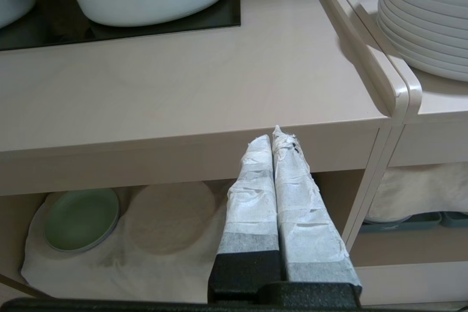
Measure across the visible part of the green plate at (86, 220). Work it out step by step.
Real span ≈ 19.7 cm
Endpoints: (44, 223), (118, 218)
Apparent span = √((118 - 44)² + (223 - 218)²) = 74 px
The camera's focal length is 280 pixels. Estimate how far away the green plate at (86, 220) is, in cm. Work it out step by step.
Depth = focal length × real span / apparent span = 280 × 19.7 / 74 = 74.5 cm
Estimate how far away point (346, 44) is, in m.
0.377
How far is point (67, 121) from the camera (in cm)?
32.5
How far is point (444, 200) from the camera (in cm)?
57.5
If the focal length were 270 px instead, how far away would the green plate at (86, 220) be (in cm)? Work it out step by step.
Depth = focal length × real span / apparent span = 270 × 19.7 / 74 = 71.9 cm
